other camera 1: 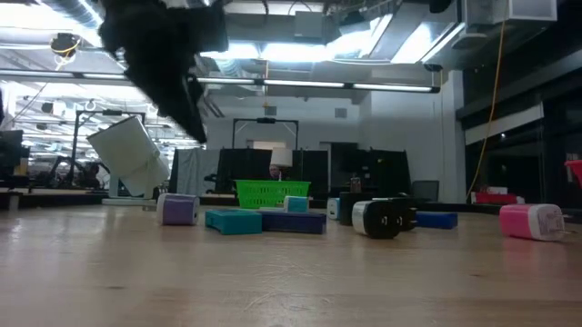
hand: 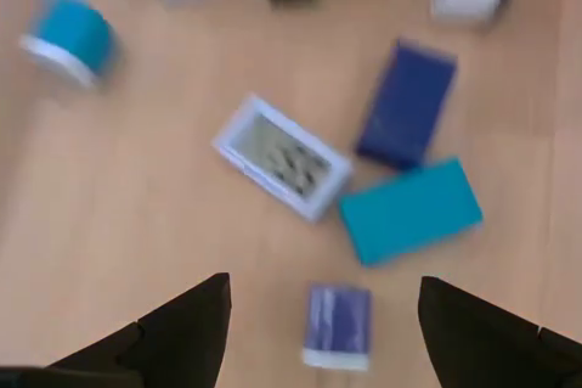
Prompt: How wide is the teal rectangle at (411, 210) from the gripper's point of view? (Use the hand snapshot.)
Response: 3.5 centimeters

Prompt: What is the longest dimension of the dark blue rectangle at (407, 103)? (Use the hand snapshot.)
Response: 6.4 centimeters

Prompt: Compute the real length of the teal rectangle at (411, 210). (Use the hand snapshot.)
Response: 6.4 centimeters

